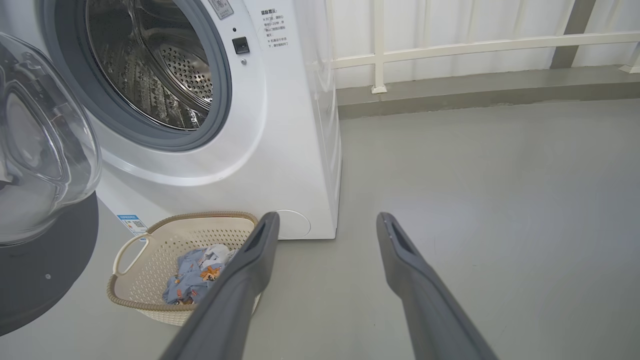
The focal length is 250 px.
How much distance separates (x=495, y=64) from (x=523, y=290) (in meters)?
1.02

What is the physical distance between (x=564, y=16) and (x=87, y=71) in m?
1.46

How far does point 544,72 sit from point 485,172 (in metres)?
0.73

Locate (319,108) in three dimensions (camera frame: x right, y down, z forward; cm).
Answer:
(0.0, -12.2, 42.5)

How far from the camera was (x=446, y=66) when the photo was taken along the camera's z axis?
42.77 inches

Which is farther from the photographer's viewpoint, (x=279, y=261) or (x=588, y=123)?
(x=588, y=123)

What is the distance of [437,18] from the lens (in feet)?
3.06

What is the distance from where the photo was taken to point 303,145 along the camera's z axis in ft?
1.41

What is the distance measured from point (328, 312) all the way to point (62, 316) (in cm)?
62.4

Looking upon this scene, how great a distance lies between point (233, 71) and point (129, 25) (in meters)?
0.29

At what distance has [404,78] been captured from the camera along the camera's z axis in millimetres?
1143

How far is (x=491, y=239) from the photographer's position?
535 millimetres

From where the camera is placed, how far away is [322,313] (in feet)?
1.55

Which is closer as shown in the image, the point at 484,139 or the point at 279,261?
the point at 279,261

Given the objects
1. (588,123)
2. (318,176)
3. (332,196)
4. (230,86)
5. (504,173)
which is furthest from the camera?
(588,123)

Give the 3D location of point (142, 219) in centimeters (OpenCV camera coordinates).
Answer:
(-45.2, 10.2, 61.8)

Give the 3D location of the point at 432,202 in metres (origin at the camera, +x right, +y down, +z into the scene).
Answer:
(0.301, 0.062, 0.652)

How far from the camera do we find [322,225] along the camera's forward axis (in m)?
0.56

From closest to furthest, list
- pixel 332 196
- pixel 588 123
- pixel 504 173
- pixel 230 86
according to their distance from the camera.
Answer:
pixel 230 86 < pixel 332 196 < pixel 504 173 < pixel 588 123

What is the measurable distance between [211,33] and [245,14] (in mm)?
58

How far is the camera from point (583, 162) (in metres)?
0.68

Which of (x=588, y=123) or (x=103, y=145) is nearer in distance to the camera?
(x=103, y=145)

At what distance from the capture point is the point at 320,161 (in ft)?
1.48
